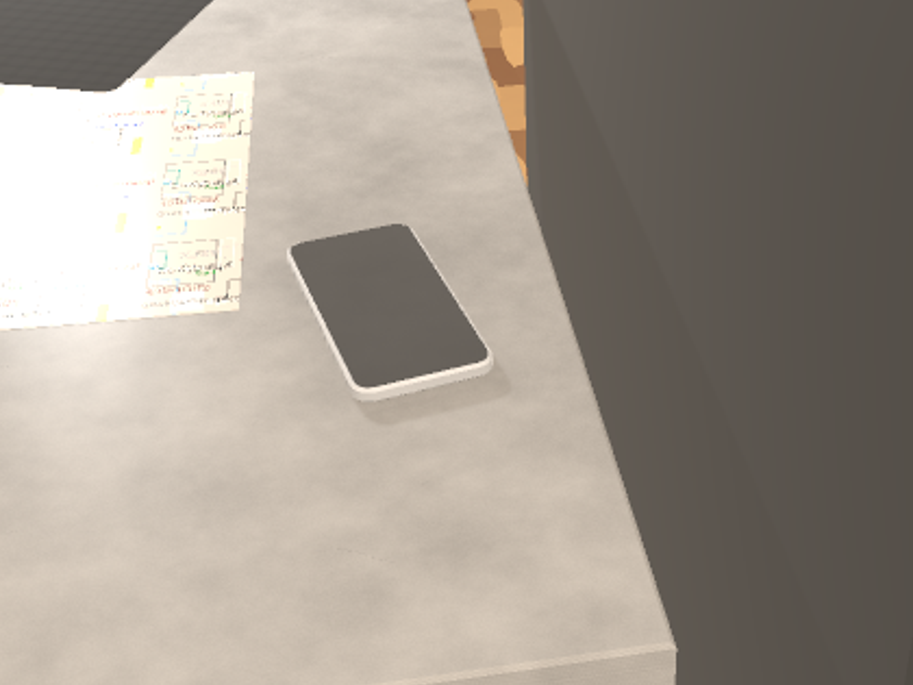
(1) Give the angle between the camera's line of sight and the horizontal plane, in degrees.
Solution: 35°
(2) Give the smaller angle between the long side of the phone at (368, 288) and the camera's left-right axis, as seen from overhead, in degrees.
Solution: 71°
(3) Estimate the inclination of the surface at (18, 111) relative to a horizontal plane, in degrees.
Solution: 0°
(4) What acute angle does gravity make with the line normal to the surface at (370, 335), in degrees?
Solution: 0°
